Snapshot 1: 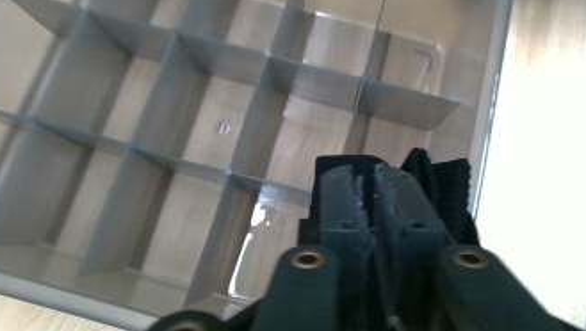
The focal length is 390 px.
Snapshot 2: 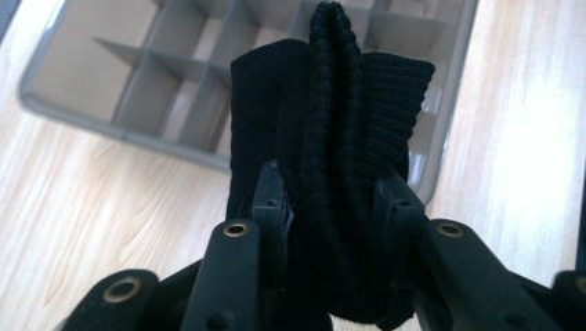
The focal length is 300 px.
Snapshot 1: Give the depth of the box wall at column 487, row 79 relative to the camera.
Approximately 18.7 cm
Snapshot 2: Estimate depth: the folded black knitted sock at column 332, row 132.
Approximately 9.2 cm
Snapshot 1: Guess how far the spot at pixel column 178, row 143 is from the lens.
Approximately 27.3 cm
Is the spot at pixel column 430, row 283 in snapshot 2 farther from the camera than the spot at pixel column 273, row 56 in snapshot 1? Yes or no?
No
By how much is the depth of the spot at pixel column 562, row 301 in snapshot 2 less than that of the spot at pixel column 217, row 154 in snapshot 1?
21.3 cm
